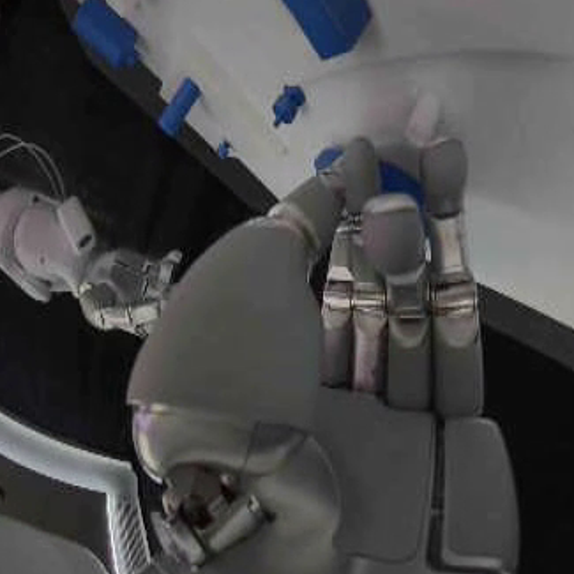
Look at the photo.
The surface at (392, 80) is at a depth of 70 mm.
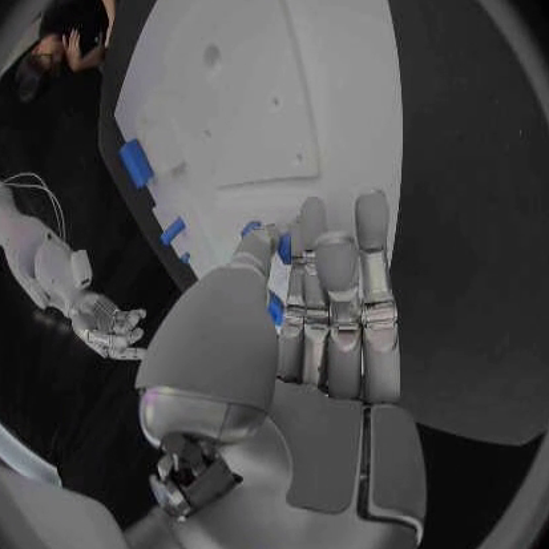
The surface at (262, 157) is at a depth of 117 mm.
